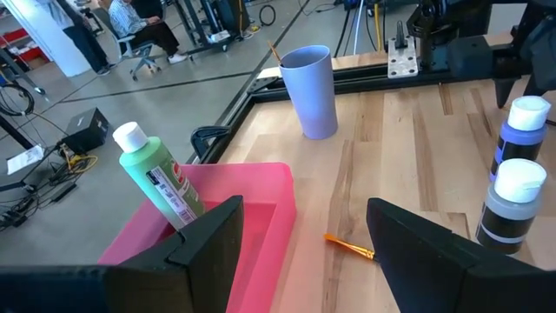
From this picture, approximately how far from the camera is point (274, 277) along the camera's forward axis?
286 millimetres

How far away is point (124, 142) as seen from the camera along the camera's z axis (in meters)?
0.29

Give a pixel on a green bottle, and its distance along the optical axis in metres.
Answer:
[161,177], 0.315 metres

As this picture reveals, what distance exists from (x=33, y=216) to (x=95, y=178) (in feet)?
1.61

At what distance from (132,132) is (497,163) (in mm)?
385

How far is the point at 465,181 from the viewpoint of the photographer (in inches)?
12.82

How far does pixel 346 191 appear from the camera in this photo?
36.5 centimetres

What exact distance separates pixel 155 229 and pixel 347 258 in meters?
0.25

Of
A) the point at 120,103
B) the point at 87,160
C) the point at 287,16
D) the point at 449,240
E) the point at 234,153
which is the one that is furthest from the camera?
the point at 287,16

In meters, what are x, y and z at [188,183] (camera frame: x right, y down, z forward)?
(-0.116, 0.031, 0.354)

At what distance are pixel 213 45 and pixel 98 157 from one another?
223.9 cm

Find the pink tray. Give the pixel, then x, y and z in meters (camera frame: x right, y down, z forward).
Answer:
[261, 186], at (-0.024, 0.036, 0.367)

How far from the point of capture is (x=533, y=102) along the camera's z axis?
25.1 cm

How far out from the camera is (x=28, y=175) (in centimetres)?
248.6

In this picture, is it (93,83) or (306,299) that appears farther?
(93,83)

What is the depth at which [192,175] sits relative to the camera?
0.39 metres

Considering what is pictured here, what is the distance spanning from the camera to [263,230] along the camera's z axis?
355 millimetres

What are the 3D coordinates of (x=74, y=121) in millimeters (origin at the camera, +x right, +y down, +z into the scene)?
(-2128, -390, 2872)
